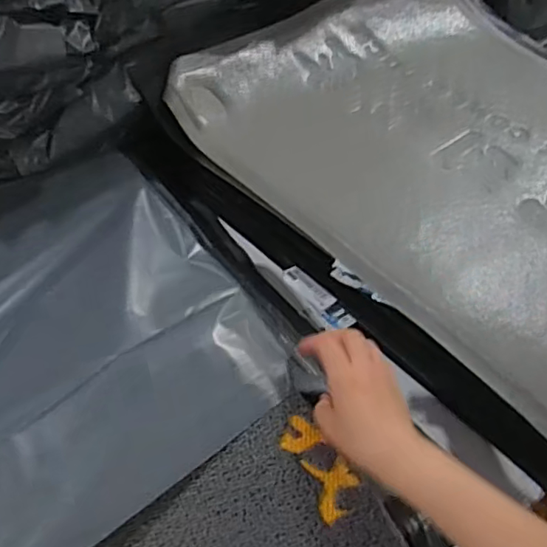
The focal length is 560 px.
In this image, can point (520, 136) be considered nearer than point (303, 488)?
No

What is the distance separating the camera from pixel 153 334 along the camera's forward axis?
1.655 feet

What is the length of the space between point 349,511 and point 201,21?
2.229 ft

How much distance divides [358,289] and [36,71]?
443 millimetres

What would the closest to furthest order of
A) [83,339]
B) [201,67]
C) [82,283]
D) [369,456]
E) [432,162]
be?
1. [369,456]
2. [83,339]
3. [82,283]
4. [432,162]
5. [201,67]

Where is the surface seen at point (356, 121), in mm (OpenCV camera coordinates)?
(122, -213, 824)

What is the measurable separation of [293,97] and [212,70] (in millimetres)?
119

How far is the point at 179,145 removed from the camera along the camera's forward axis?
81.2cm

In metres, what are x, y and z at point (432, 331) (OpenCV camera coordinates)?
(0.171, 0.063, 0.584)

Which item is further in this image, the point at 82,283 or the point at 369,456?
the point at 82,283

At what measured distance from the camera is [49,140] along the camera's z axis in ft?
2.507

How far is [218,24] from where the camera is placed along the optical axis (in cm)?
85.6

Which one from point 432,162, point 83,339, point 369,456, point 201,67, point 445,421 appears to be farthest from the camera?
point 201,67

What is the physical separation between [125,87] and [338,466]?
22.74 inches

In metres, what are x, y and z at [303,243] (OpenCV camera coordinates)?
(0.040, -0.034, 0.709)

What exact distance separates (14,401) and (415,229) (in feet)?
1.508

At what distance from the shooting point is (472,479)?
0.383 meters

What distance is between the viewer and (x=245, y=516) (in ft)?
1.445

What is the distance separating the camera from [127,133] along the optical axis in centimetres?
81.9

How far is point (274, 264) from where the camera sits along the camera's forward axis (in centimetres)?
76.5

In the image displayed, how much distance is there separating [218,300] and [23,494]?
9.22 inches

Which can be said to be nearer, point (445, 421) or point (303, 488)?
point (303, 488)

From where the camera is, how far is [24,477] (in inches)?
16.56
